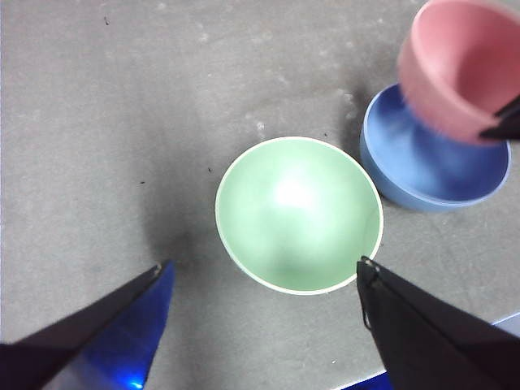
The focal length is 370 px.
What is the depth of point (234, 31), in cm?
50.1
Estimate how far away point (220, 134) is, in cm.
43.5
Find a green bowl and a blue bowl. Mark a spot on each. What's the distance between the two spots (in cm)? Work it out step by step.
Green bowl: at (298, 210), depth ≈ 39.4 cm
Blue bowl: at (425, 171), depth ≈ 42.2 cm
Offset across the image ≈ 15.3 cm
Depth offset = 42.2 − 39.4 = 2.8 cm
Distance = √(offset across the image² + depth offset²) = √(15.3² + 2.8²) = 15.6 cm
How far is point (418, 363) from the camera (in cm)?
9.2
